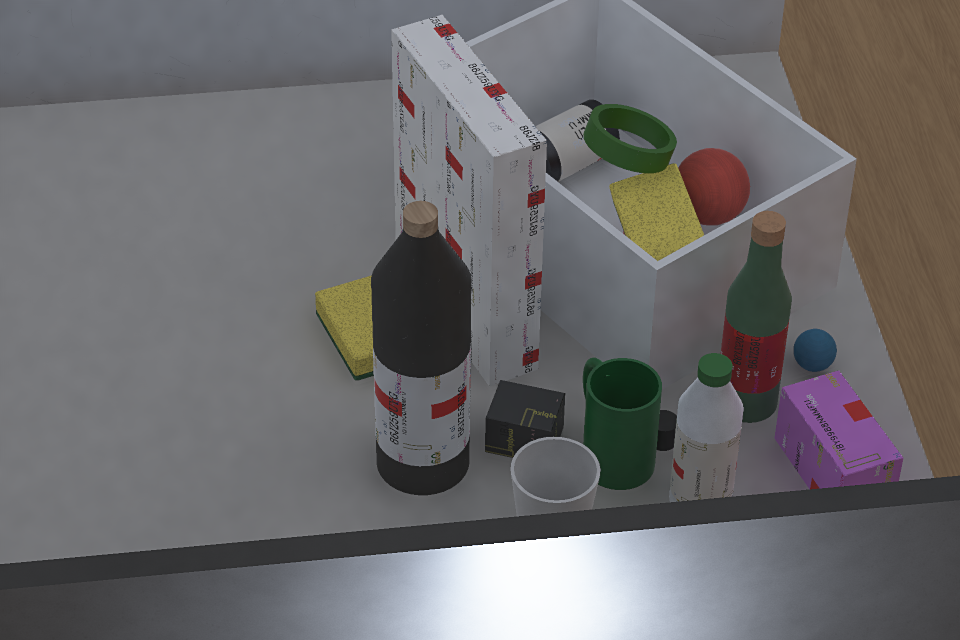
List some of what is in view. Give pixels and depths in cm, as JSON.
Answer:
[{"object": "bottle", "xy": [707, 434], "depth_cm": 207.3}]

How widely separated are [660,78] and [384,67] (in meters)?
0.359

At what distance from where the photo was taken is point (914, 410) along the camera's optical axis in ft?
11.239

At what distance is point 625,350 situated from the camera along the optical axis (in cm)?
225.6

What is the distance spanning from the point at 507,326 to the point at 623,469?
0.603 feet

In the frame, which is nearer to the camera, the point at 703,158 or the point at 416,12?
the point at 703,158

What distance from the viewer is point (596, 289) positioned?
2.250 meters

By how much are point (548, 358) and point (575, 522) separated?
888mm

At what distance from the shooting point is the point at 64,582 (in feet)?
4.537

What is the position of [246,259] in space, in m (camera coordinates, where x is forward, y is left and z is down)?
(2.406, 0.241, -0.062)

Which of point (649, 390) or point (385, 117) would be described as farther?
point (385, 117)

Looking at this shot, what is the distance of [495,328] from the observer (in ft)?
7.296

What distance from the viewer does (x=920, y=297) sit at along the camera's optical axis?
360.2cm

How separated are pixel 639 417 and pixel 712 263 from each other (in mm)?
183

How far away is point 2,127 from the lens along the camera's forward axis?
2.557 m

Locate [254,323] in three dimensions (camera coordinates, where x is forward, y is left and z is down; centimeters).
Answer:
(233.7, 22.6, 0.4)

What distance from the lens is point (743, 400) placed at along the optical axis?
2225 millimetres
